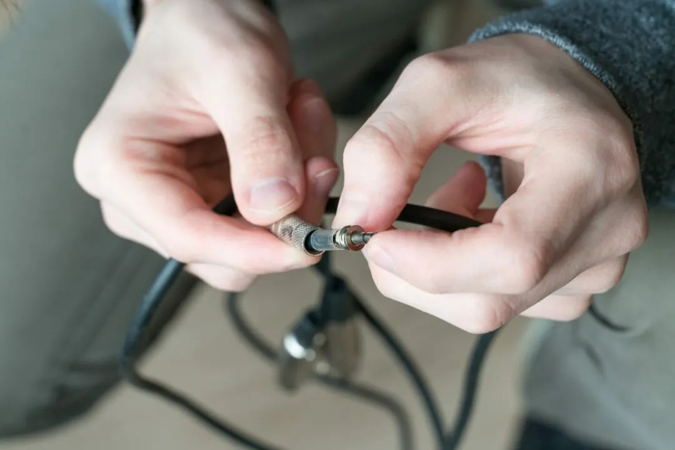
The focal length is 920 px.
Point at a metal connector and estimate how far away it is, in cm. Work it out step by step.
Location: (319, 235)
Opposite edges: (270, 229), (367, 242)
Apparent size = √((367 − 270)² + (242 − 229)²) = 98 px
Real size ≈ 2.8 cm
Depth = focal length × real size ÷ apparent size = 920 × 2.8 ÷ 98 = 26.3 cm
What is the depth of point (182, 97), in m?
0.315
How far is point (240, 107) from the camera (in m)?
0.297
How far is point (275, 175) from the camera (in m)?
0.285
